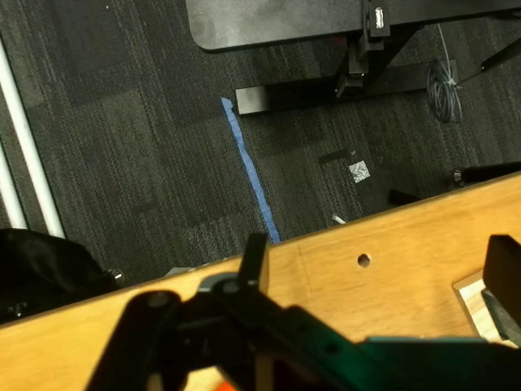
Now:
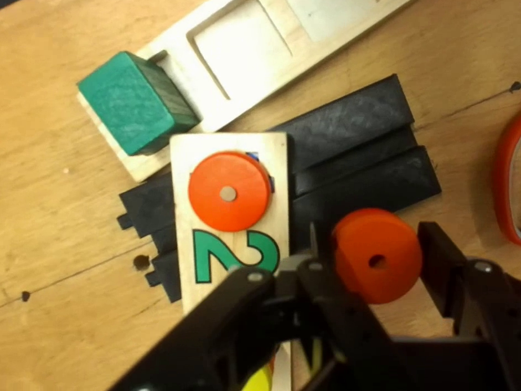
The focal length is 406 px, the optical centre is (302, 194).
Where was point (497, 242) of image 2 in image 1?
out of view
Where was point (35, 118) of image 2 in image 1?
[406, 295]
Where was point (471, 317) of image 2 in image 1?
on the gripper
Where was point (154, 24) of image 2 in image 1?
hidden
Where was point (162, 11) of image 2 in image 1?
[516, 230]
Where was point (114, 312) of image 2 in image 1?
out of view
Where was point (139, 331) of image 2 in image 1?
out of view
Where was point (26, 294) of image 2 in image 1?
out of view
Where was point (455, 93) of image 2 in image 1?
out of view
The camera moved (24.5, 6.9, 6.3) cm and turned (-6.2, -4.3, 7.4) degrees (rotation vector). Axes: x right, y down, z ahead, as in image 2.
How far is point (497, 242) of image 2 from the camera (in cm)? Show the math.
Match in image 1: out of view, so can't triangulate
Estimated depth ≈ 22.2 cm
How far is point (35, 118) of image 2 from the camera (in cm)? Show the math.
Match in image 1: (406, 295)
Lens distortion: small
Corrected for the turn = (406, 295) rotated by (6.2, 4.3, -7.4) degrees = (446, 235)
Disparity in x = 446 - 35 = 411 px
Pixels from centre = 446 - 302 = 144 px
Depth = (focal length × move right - pixels from centre × move ahead) / disparity = (406 × 24.5 - 144 × 6.3) / 411 = (9947 - 907.2) / 411 = 9039.8 / 411 = 22.0 cm
